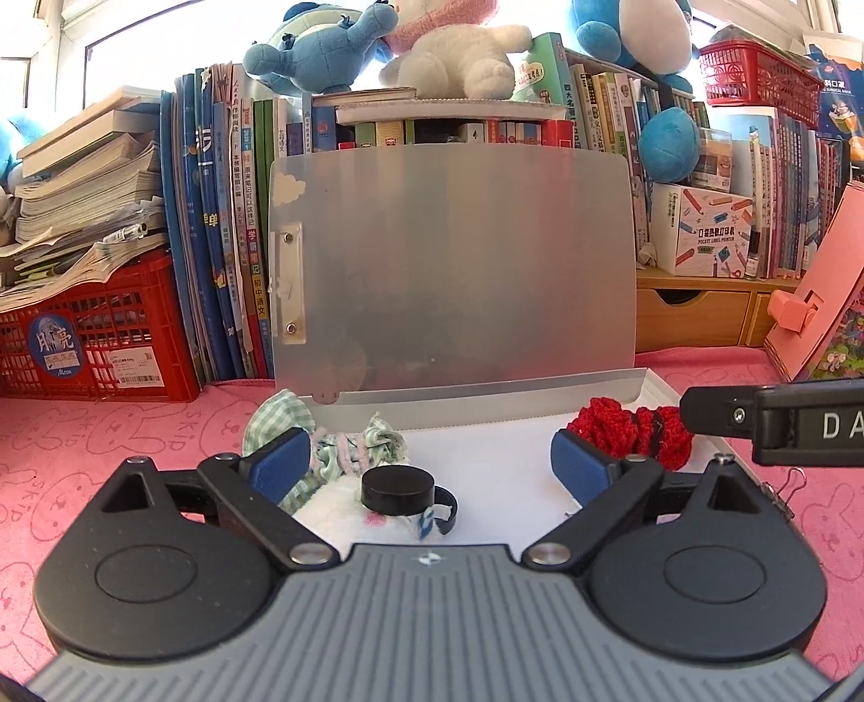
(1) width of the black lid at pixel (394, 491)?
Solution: 3 cm.
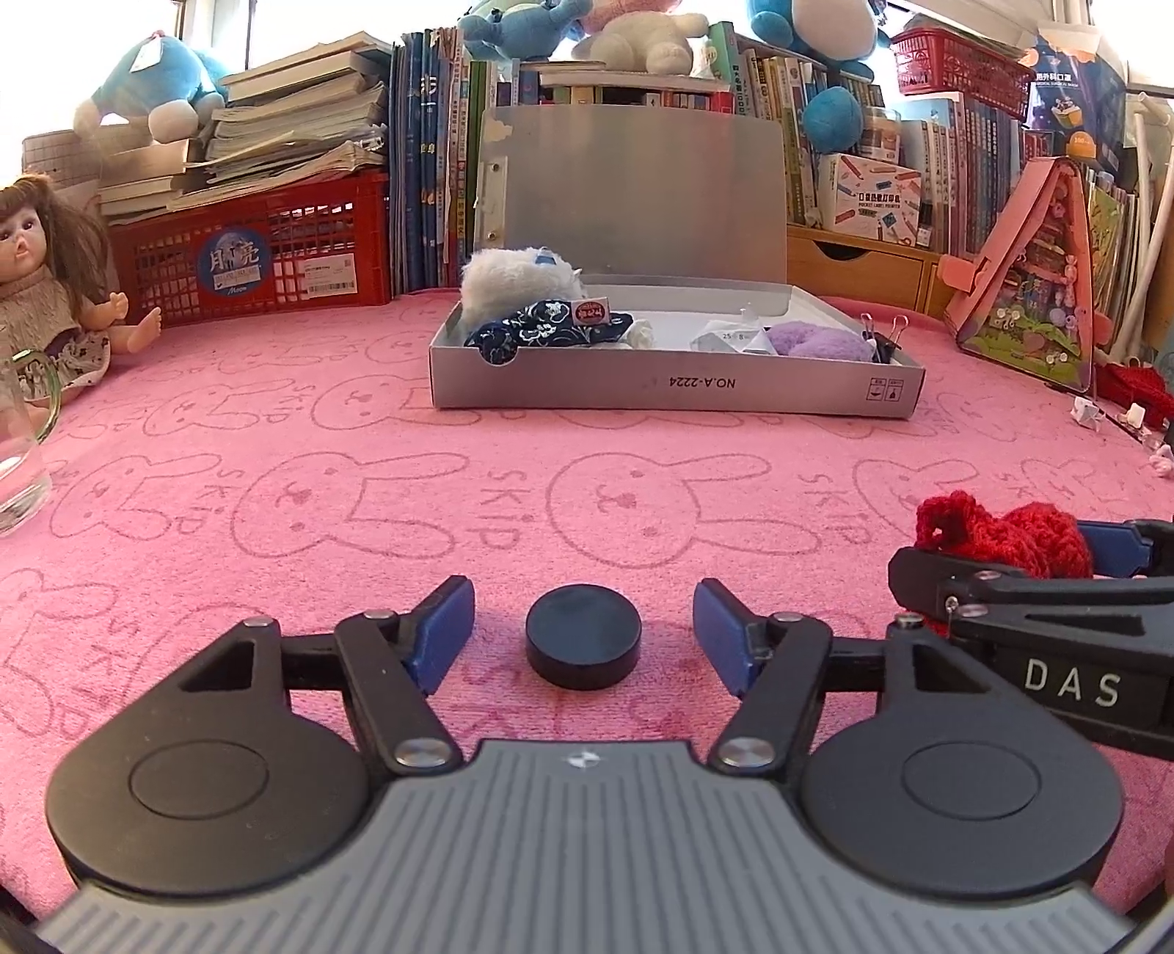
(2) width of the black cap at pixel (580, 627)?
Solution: 3 cm.
